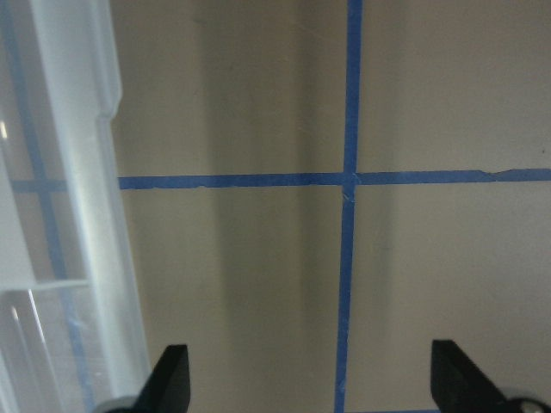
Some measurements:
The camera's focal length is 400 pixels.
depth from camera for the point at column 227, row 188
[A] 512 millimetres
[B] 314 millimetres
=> B
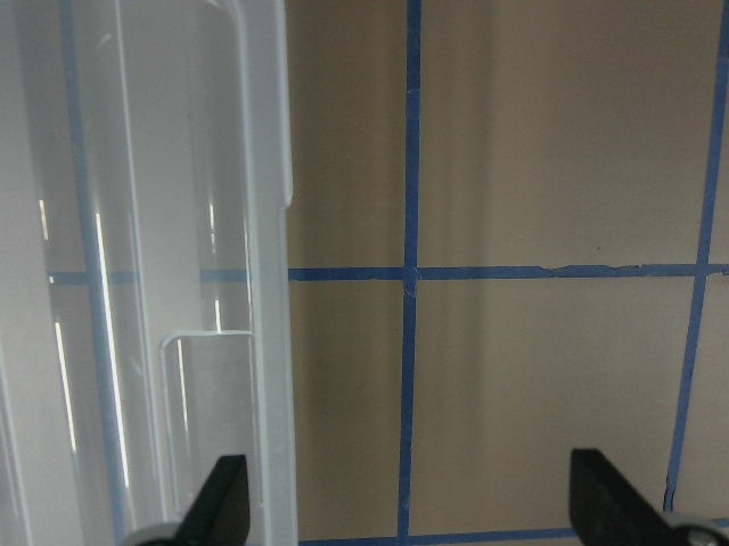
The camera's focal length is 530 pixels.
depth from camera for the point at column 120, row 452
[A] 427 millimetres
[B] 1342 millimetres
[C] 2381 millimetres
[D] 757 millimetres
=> A
